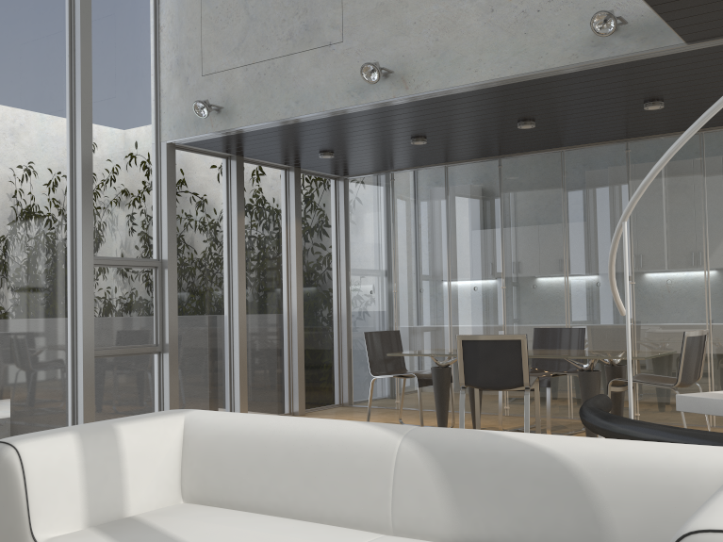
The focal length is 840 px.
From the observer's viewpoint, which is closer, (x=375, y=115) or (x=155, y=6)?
(x=375, y=115)

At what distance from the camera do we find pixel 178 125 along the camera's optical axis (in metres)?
7.53

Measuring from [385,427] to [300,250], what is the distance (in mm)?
6231

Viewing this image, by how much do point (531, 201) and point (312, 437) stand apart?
19.4 ft

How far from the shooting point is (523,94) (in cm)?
618

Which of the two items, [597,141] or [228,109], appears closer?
[228,109]

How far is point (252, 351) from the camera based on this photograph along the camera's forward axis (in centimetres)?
861

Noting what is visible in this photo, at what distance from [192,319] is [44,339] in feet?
5.23

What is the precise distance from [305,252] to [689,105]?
4411mm

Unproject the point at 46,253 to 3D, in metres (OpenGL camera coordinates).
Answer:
(-2.51, 0.14, -6.68)

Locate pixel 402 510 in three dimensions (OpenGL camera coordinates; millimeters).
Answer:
(139, -803, -2800)

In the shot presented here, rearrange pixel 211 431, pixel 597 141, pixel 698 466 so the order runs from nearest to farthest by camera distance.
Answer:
pixel 698 466 → pixel 211 431 → pixel 597 141

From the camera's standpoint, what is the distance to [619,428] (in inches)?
123

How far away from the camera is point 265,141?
772cm

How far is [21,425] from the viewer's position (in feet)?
21.1

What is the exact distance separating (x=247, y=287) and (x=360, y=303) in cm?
164

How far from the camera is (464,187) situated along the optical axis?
8981 mm

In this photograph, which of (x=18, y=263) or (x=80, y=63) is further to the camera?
(x=80, y=63)

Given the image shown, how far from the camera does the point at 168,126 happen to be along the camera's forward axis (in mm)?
7610

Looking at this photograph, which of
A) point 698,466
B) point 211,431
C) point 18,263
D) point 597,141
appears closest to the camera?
point 698,466

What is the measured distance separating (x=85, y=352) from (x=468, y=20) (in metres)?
3.96

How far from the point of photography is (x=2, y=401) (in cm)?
632

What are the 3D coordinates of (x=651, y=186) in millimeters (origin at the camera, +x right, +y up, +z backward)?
(2727, 797, -7828)
